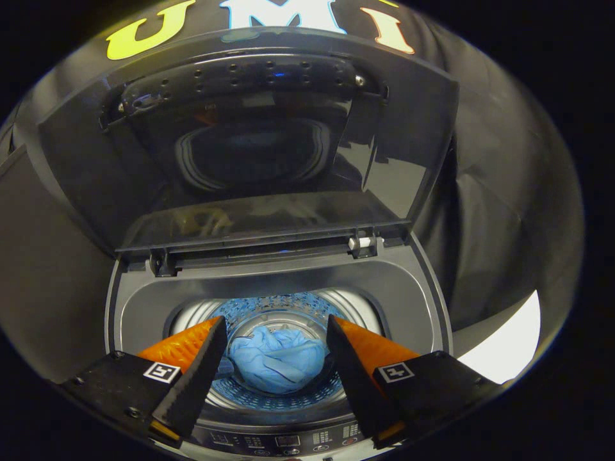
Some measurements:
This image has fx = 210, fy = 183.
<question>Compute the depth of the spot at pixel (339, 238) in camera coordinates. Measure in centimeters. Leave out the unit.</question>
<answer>23.4</answer>
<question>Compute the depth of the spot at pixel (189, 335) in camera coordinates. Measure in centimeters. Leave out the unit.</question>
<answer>9.9</answer>
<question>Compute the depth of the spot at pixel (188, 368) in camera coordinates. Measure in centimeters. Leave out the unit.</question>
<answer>6.3</answer>
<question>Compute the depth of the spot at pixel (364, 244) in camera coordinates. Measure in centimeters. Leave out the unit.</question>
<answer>22.2</answer>
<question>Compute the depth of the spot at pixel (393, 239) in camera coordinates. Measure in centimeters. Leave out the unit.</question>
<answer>24.0</answer>
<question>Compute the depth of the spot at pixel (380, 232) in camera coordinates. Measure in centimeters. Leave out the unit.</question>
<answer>23.7</answer>
